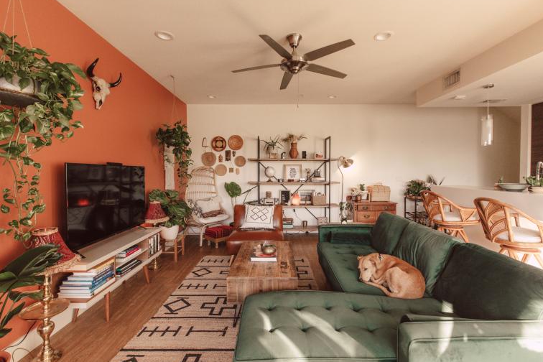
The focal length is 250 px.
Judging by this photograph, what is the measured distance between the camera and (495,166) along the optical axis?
5359 mm

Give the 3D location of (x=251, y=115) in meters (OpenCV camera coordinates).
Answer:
(-0.44, -1.41, 5.36)

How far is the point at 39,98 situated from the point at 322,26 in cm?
233

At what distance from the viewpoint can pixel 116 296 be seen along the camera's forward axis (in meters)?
2.69

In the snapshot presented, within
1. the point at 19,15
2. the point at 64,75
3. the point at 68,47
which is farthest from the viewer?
the point at 68,47

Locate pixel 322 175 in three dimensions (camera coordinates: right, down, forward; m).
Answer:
(1.12, -0.12, 5.44)

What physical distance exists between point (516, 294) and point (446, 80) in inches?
134

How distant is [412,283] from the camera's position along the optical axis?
5.90ft

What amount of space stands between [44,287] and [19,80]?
1.38m

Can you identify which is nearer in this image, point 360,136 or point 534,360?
point 534,360

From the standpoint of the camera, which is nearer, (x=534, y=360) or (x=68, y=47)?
(x=534, y=360)

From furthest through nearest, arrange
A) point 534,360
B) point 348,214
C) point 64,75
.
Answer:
1. point 348,214
2. point 64,75
3. point 534,360

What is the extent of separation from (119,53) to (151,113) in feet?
3.03

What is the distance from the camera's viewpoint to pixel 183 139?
13.0 ft

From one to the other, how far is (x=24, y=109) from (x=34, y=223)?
2.74 feet

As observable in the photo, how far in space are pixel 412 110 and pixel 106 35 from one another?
5.56 meters

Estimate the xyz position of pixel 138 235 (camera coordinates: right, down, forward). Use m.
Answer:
(-1.49, 0.61, 2.78)

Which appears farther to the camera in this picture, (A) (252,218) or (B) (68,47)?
(A) (252,218)

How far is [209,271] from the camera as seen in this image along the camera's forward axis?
10.9 ft

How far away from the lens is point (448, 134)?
17.5ft

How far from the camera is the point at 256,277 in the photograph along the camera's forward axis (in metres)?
2.15

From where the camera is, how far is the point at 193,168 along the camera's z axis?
5341mm

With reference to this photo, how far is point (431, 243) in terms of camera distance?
2018mm
